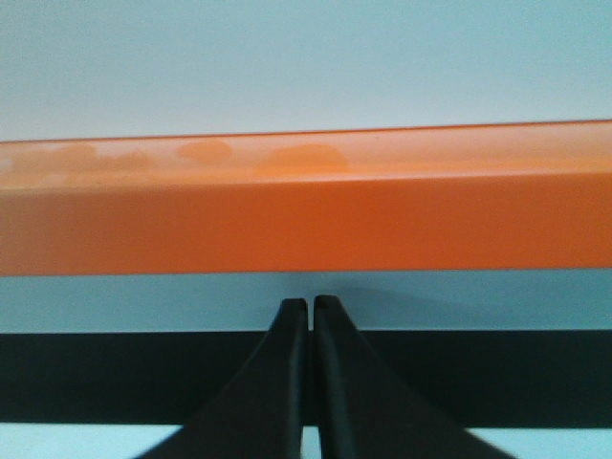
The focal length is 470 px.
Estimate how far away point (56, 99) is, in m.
0.105
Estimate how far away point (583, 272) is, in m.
0.124
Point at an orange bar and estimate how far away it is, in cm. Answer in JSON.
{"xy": [511, 195], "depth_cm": 8.6}
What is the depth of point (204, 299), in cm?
13.5
